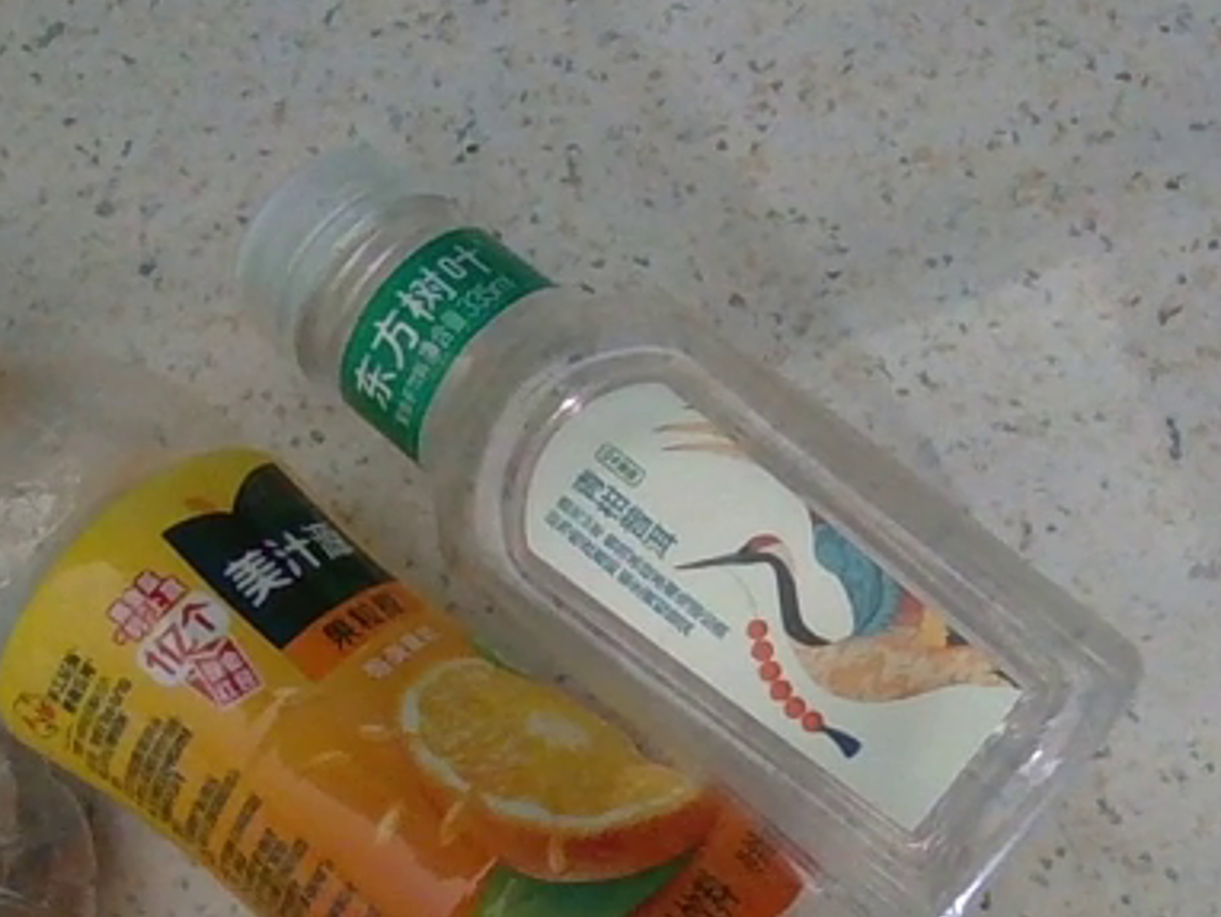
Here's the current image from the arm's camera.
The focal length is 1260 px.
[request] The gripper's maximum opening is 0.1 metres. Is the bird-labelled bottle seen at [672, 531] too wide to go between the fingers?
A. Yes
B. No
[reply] B
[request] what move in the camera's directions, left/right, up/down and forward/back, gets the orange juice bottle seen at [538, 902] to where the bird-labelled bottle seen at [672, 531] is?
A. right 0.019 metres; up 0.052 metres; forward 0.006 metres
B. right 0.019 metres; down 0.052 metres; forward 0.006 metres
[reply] A
